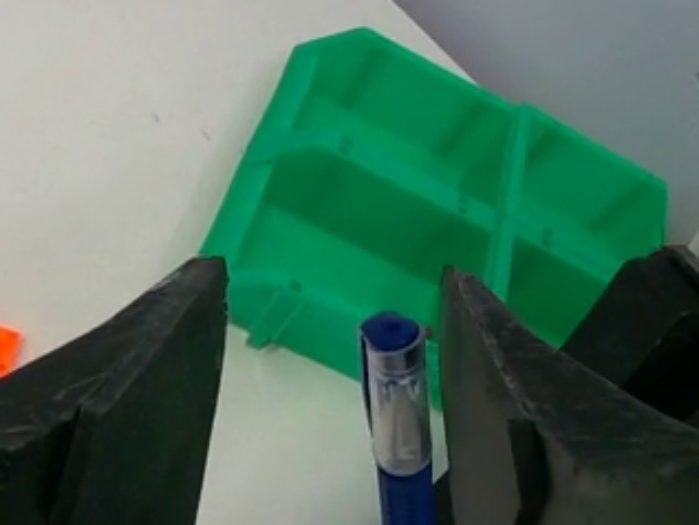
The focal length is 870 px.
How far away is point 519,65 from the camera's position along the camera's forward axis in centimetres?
79.6

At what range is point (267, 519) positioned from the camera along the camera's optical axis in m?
0.500

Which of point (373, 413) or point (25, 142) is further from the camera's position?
point (25, 142)

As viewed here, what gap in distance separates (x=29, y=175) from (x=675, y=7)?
508mm

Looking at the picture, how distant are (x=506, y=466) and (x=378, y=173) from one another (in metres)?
0.498

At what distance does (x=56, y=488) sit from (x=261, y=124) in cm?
55.0

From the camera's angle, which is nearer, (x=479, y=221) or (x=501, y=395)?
(x=501, y=395)

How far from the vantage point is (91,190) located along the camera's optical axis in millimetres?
559

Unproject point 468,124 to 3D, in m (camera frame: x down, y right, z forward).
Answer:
(-0.108, 0.093, 0.667)

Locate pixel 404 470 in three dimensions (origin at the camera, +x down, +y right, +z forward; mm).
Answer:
(37, 10, 159)

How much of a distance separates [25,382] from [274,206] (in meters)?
0.518

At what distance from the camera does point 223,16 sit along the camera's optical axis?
27.11 inches

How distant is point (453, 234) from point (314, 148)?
0.367 ft

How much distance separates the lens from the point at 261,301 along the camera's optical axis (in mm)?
511

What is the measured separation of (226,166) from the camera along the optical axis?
613mm

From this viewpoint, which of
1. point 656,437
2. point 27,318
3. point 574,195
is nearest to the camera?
point 656,437

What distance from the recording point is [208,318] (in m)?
0.127

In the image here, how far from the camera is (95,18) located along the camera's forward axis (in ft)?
2.081

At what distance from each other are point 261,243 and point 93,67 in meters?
0.177

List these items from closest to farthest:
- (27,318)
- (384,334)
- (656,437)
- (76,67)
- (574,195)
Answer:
(656,437) < (384,334) < (27,318) < (76,67) < (574,195)

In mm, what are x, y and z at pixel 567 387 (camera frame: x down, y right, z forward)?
(13, 23, 93)

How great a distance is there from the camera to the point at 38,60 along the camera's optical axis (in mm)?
593

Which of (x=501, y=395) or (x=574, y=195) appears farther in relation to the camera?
(x=574, y=195)
